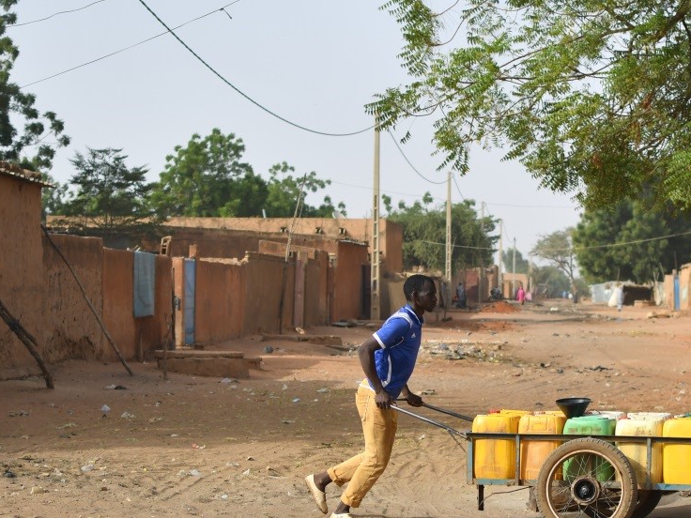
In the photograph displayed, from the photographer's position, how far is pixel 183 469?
11.3 metres

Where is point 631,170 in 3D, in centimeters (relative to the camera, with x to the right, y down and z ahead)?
(320, -99, 1364)

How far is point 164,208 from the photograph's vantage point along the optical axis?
51581 millimetres

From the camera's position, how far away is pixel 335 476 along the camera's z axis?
8833 millimetres

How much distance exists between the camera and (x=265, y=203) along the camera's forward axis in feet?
257

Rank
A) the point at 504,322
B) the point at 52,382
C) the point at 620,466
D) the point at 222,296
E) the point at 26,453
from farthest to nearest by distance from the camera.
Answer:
the point at 504,322
the point at 222,296
the point at 52,382
the point at 26,453
the point at 620,466

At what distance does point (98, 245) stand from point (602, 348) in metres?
15.1

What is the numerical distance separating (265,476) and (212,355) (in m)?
10.2

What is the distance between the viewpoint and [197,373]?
20723mm

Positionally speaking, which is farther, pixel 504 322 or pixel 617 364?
pixel 504 322

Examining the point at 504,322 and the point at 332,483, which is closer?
the point at 332,483

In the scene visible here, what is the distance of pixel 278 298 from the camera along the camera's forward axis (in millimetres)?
35050

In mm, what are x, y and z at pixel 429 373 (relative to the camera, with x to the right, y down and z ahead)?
(1515, 2069, 22112)

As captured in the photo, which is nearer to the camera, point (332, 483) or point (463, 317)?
point (332, 483)

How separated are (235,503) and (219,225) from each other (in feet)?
145

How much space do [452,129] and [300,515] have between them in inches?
226

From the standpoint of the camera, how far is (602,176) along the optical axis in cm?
1375

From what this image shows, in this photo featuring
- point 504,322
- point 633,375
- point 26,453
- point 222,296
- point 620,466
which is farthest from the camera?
point 504,322

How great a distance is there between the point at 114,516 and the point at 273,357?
16878 mm

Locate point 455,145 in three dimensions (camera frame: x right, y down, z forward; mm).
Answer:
(1235, -1265, 13711)

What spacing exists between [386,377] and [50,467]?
395 centimetres

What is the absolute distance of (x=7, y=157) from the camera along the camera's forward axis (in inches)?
1685

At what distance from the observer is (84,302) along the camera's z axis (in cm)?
2062
